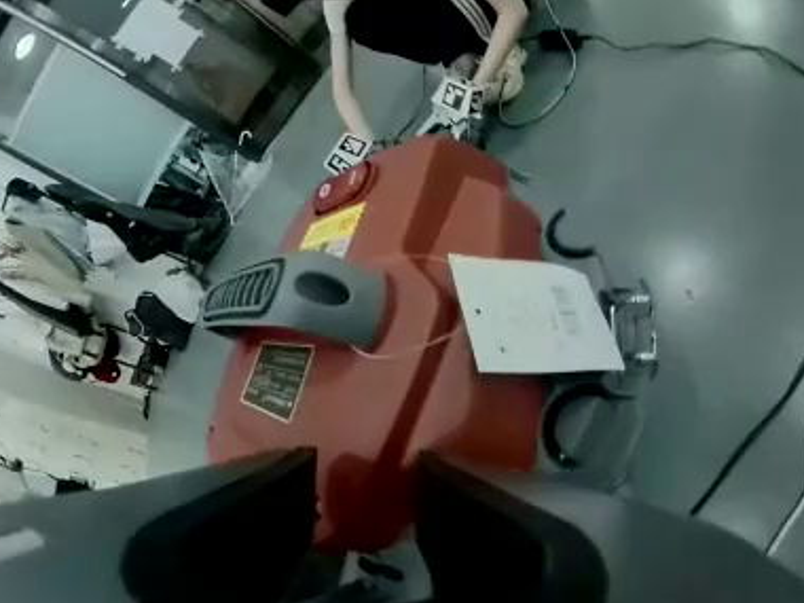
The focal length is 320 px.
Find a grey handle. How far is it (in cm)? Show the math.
Position in the image: (297, 299)
Edge pixels: (291, 329), (300, 253)
Span in the image = √((300 - 291)² + (329 - 253)²) = 77 px
Physical span ≈ 3.1 cm
Depth = focal length · physical span / span in the image = 320 · 3.1 / 77 = 12.9 cm
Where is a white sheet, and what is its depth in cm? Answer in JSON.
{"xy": [532, 318], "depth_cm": 12.8}
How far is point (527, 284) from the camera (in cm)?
13.8
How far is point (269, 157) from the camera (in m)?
2.142
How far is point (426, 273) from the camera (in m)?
0.139
